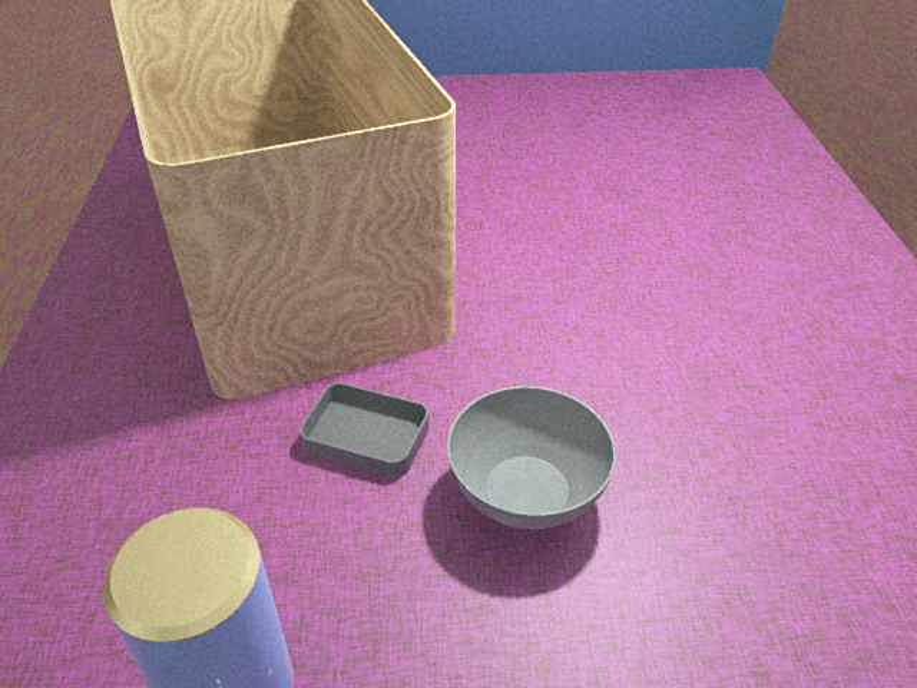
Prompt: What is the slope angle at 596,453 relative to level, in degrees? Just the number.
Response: 64

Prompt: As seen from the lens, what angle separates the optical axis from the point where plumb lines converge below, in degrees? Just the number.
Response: 48

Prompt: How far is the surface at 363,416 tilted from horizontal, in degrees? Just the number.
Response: 0

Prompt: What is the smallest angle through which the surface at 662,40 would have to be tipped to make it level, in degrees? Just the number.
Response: 90

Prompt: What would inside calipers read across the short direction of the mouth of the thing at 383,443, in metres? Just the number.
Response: 0.054

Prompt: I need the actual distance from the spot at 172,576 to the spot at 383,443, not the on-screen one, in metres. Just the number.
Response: 0.227

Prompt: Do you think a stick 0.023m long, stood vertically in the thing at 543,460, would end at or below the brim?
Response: Yep

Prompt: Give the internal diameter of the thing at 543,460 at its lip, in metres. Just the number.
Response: 0.101

